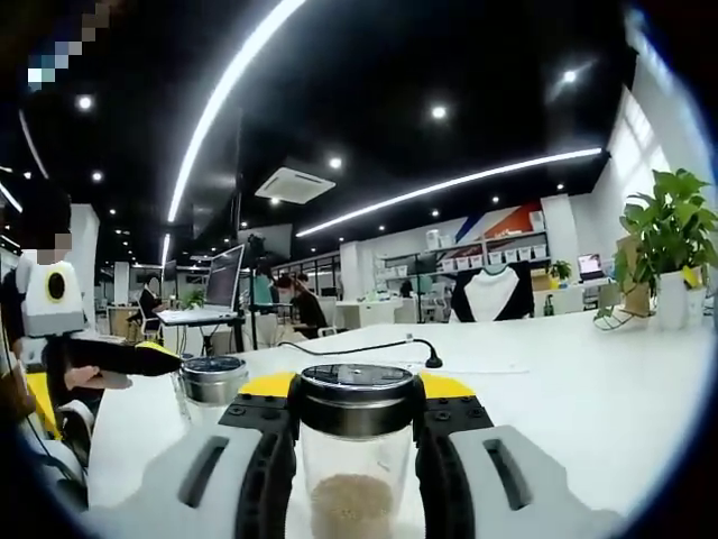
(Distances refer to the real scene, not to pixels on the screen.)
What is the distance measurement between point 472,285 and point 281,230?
170.2 centimetres

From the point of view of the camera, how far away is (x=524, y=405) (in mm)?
210

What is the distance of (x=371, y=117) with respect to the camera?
7.690 feet

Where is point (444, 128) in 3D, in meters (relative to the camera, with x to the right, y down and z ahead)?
(1.158, -1.831, 2.539)

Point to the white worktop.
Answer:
(583, 382)

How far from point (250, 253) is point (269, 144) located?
5.186 ft

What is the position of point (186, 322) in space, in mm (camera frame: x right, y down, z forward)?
(-507, 162, 564)

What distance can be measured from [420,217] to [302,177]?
3440mm

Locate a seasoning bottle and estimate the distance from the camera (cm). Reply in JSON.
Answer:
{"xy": [357, 466], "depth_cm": 7.7}

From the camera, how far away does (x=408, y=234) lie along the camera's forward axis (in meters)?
5.714

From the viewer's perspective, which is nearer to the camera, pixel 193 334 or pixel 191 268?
pixel 193 334

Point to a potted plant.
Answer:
(662, 258)

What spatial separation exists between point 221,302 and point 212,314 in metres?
0.075

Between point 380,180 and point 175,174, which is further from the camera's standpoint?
point 380,180

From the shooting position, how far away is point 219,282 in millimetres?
820

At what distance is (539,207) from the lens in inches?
147.91

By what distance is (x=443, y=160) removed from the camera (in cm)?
329.2

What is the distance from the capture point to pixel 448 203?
510.4cm

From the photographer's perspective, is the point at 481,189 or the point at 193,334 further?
the point at 481,189

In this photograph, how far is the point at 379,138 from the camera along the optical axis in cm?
275.9
